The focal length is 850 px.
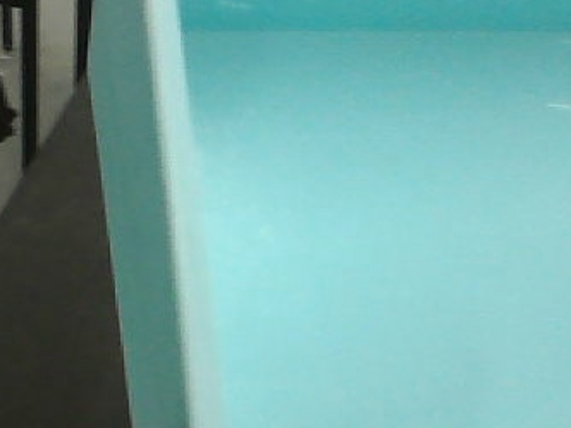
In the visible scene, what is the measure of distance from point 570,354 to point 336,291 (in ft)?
0.21

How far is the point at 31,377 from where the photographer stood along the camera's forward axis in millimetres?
625

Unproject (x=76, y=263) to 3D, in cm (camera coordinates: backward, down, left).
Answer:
(-76.5, 4.6, 19.1)

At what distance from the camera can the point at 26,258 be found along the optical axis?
763 millimetres

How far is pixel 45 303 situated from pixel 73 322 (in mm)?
36

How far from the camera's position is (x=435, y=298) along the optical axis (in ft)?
0.73

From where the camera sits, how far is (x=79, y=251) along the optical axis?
0.78m

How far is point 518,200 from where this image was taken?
9.33 inches

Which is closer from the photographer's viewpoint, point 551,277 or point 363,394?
point 363,394

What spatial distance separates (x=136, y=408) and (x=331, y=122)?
0.10 metres

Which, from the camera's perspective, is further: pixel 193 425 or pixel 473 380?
pixel 473 380

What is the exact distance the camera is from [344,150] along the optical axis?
234mm

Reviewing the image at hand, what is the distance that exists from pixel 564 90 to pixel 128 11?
0.15 metres

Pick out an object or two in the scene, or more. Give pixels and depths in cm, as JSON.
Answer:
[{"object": "blue bin", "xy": [456, 306], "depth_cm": 22.2}]

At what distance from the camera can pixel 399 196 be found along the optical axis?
23.0 centimetres

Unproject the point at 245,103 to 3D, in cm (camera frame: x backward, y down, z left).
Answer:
(-23.7, -3.0, 1.1)

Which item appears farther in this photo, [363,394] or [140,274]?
[363,394]

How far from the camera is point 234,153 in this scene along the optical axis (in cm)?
22.9
